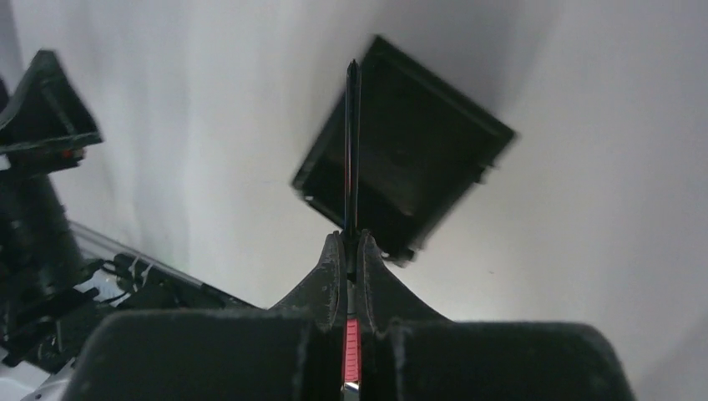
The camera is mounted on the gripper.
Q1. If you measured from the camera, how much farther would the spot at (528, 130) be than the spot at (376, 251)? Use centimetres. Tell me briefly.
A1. 18.5 centimeters farther.

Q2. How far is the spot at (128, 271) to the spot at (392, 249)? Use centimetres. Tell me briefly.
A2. I get 44.2 centimeters.

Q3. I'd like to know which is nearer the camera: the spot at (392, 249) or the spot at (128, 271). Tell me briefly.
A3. Pretty sure it's the spot at (392, 249).

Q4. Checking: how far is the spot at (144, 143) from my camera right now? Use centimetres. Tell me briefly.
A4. The depth is 45.7 centimeters.

